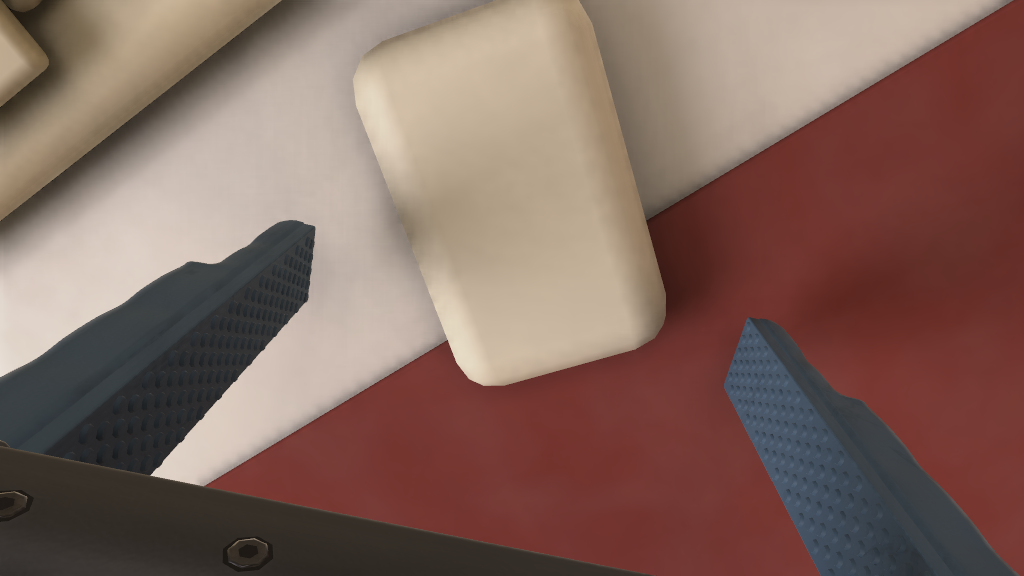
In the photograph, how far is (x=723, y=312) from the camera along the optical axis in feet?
0.746

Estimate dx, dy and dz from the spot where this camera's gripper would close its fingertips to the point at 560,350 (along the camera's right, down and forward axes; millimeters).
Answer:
(11, 13, 0)

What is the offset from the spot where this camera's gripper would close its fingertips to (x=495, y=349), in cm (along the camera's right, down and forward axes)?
(-0.9, 1.2, 0.0)

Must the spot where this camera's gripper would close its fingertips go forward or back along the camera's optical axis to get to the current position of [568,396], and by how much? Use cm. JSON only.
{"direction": "forward", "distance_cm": 3.2}

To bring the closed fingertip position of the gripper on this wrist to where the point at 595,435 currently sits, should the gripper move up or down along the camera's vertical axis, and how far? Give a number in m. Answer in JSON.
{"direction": "down", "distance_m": 0.046}

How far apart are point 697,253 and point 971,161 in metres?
0.084

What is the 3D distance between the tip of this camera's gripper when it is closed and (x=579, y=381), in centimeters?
4.4

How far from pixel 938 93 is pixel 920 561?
14.7cm

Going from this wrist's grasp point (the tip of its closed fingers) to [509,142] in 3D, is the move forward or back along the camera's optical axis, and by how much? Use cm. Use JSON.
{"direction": "back", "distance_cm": 2.1}

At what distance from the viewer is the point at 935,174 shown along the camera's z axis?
0.688 ft

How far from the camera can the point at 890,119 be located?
205 millimetres

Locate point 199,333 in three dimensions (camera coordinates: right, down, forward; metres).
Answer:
(-0.060, 0.009, 0.133)

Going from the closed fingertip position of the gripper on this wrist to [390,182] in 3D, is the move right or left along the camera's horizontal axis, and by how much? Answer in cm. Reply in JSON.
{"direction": "left", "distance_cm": 3.9}

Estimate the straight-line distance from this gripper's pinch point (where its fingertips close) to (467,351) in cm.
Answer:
2.2

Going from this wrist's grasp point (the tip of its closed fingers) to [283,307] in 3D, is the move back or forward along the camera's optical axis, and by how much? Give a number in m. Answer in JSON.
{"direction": "back", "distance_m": 0.024}

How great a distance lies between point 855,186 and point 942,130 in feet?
0.092

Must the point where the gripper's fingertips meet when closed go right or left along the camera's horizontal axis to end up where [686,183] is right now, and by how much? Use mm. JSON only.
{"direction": "right", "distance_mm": 51}

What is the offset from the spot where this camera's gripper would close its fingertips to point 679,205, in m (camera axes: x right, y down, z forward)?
(0.048, -0.032, 0.008)

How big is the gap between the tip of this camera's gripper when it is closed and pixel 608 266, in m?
0.028

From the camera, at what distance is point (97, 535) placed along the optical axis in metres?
0.067
